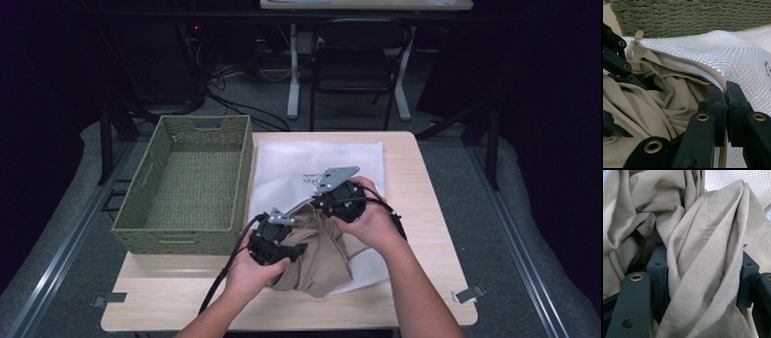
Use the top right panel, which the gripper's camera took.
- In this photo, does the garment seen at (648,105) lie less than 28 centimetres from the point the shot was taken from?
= yep
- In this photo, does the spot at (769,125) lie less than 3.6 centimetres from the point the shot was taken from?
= nope
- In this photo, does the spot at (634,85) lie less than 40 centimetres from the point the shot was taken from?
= yep
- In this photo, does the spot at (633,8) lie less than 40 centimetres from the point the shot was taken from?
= yep
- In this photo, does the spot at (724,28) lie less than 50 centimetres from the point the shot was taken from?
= yep
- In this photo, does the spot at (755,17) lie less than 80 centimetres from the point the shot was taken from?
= yep
